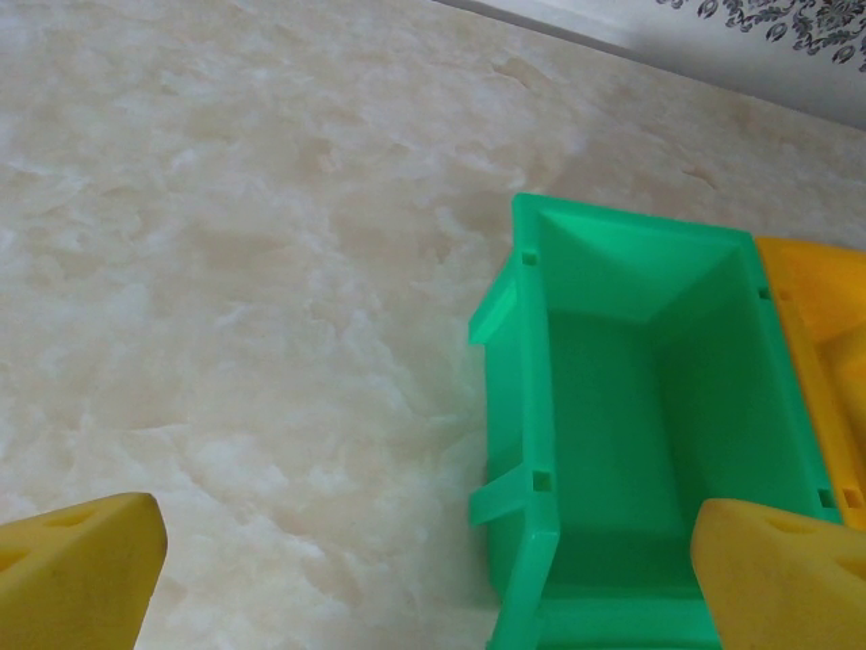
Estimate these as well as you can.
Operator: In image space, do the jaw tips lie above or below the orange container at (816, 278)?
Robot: below
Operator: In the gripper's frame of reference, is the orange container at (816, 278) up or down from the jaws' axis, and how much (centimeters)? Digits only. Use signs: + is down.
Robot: 2.2
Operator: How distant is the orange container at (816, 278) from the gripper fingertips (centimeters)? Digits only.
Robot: 27.2
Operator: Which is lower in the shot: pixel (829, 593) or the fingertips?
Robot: pixel (829, 593)
